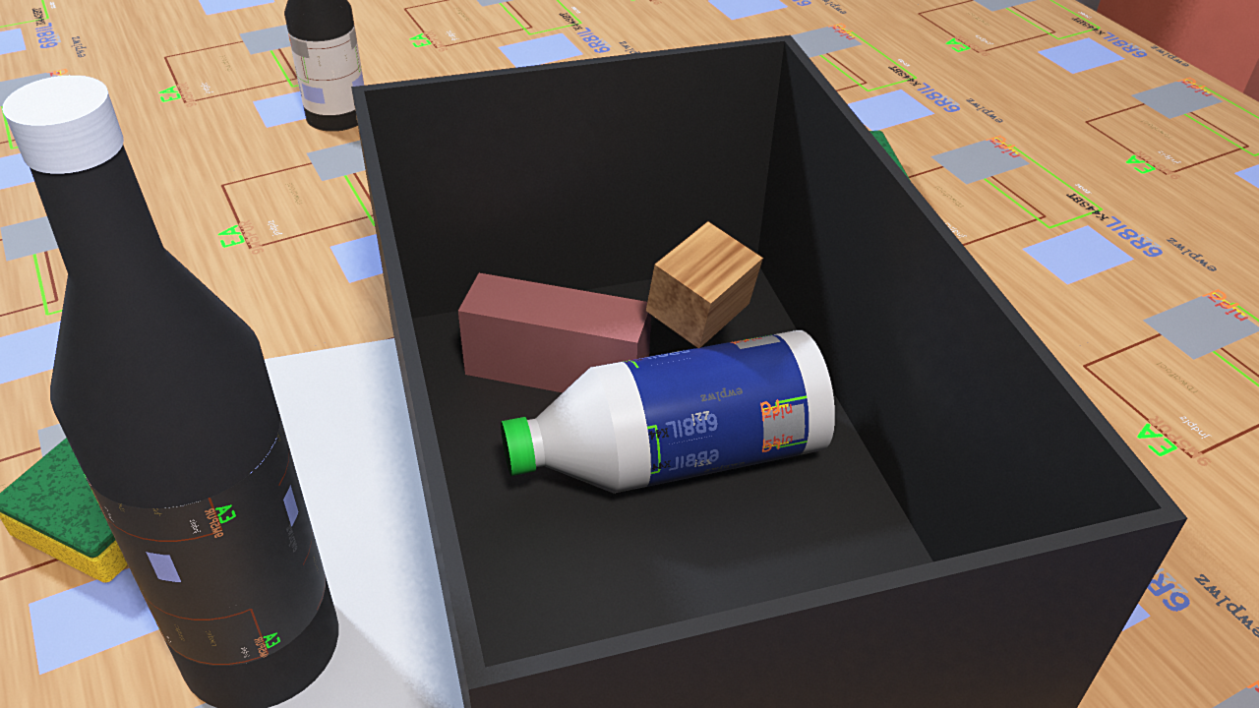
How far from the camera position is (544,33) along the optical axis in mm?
1016

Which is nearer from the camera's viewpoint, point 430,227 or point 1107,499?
point 1107,499

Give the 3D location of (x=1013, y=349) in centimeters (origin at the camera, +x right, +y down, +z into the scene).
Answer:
(16.5, -0.2, 47.3)

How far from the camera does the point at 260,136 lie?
2.884 feet

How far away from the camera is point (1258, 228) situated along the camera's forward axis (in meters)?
0.81

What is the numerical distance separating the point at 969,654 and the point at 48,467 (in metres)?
0.47

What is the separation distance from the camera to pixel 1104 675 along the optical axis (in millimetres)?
539

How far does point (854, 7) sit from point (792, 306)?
481mm

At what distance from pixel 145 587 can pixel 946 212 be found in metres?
0.60

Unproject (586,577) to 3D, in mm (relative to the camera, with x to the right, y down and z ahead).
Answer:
(-22, 116, 571)

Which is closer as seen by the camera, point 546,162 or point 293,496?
point 293,496

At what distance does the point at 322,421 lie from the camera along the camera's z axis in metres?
0.65

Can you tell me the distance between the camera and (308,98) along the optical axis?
0.87 meters

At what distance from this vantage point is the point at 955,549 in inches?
21.89

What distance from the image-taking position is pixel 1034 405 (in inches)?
18.31

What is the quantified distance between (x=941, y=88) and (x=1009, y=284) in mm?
270

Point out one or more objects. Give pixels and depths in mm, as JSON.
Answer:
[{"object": "bottle", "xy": [173, 420], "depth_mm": 389}]

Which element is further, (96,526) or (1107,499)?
(96,526)
